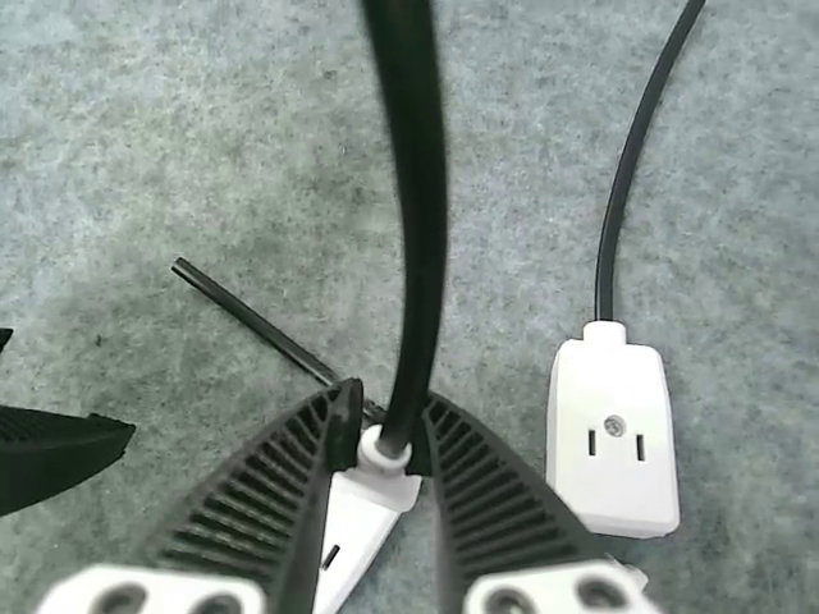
Give me a length estimate for the white plug at (609, 438). Answer in centimeters. -> 5.8 centimeters.
For the white plug at (609, 438), is its width over 2 centimeters? -> Yes.
Please report the distance between the lens and the white plug at (609, 438). Answer in centimeters. -> 14.9 centimeters.
